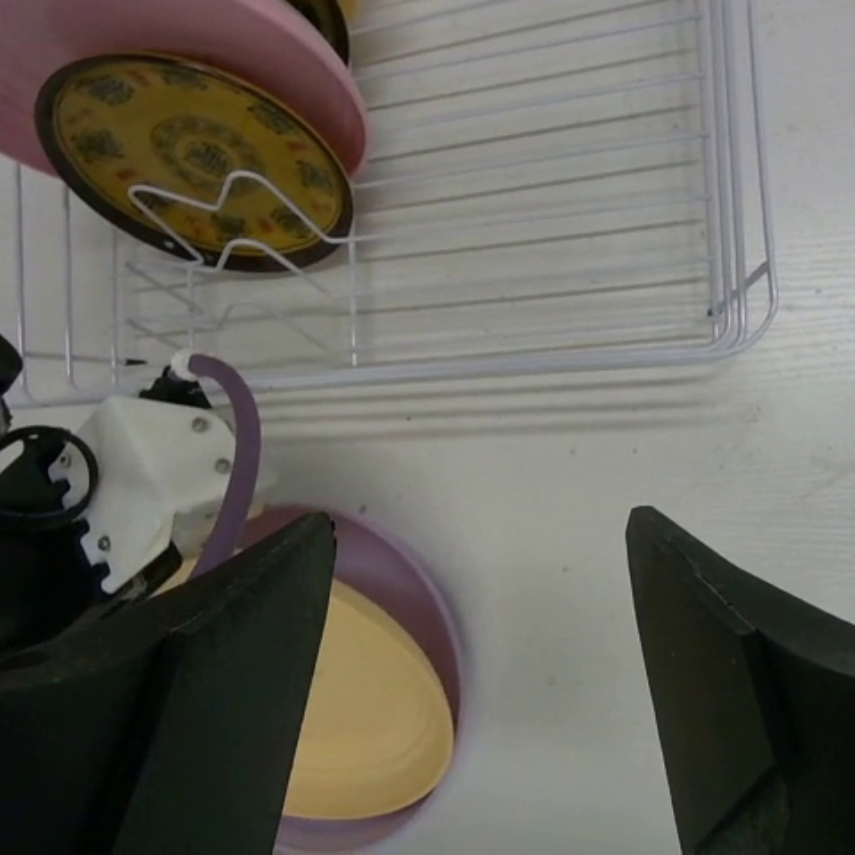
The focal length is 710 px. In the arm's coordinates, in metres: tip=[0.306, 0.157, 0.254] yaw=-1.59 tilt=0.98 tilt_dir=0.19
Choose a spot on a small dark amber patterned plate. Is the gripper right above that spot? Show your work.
Small dark amber patterned plate: pixel (198, 161)
Spot straight below the gripper: (625, 498)
Gap right in the image: about -0.204 m
Gap up in the image: about 0.176 m
Image right, in the arm's axes = (cos(yaw), sin(yaw)) = (cos(-1.59), sin(-1.59)) = (-0.019, -1.000)
Image up, in the arm's axes = (-sin(yaw), cos(yaw)) = (1.000, -0.019)
Move = gap right * image right + gap up * image up = -0.204 * (-0.019, -1.000) + 0.176 * (1.000, -0.019) = (0.180, 0.201) m
Target = tip + move = (0.306, 0.157) + (0.180, 0.201) = (0.486, 0.358) m
Distance to move = sqrt(0.180^2 + 0.201^2) = 0.270 m
Lined up (within 0.02 m)? 0.270 >= 0.02, so no
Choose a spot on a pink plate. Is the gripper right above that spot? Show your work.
Pink plate: pixel (198, 54)
Spot straight below the gripper: (625, 498)
Gap right in the image: about -0.158 m
Gap up in the image: about 0.191 m
Image right, in the arm's axes = (cos(yaw), sin(yaw)) = (cos(-1.59), sin(-1.59)) = (-0.019, -1.000)
Image up, in the arm's axes = (-sin(yaw), cos(yaw)) = (1.000, -0.019)
Move = gap right * image right + gap up * image up = -0.158 * (-0.019, -1.000) + 0.191 * (1.000, -0.019) = (0.194, 0.154) m
Target = tip + move = (0.306, 0.157) + (0.194, 0.154) = (0.500, 0.311) m
Distance to move = sqrt(0.194^2 + 0.154^2) = 0.248 m
Lined up (within 0.02 m)? 0.248 >= 0.02, so no
